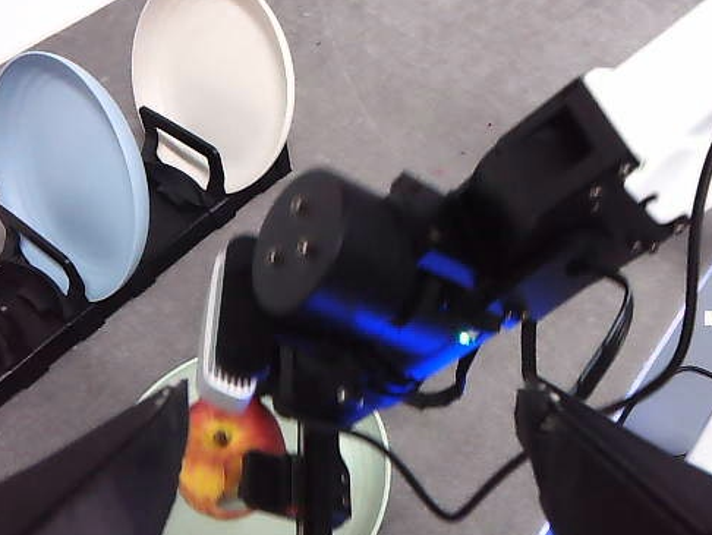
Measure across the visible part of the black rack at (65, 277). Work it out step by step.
Real span ~ 11.6 cm
Opposite edges: (13, 213), (103, 322)
Span in pixels = sqrt((103 - 13)**2 + (322 - 213)**2) = 141 px
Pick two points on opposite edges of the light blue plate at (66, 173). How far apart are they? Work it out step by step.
Real span ~ 19.9 cm
Opposite edges: (36, 51), (99, 301)
Span in pixels = sqrt((99 - 36)**2 + (301 - 51)**2) = 258 px
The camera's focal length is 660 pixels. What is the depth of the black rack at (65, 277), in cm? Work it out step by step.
Depth = focal length * real span / span in pixels = 660 * 11.6 / 141 = 54.3 cm
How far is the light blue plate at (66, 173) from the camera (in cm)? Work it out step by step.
Depth = focal length * real span / span in pixels = 660 * 19.9 / 258 = 50.9 cm
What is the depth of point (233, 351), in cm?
27.3
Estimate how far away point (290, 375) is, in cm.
27.4
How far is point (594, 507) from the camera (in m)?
0.101
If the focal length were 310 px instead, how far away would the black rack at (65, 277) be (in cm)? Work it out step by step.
Depth = focal length * real span / span in pixels = 310 * 11.6 / 141 = 25.5 cm
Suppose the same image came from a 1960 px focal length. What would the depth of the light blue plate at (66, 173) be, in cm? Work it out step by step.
Depth = focal length * real span / span in pixels = 1960 * 19.9 / 258 = 151.2 cm
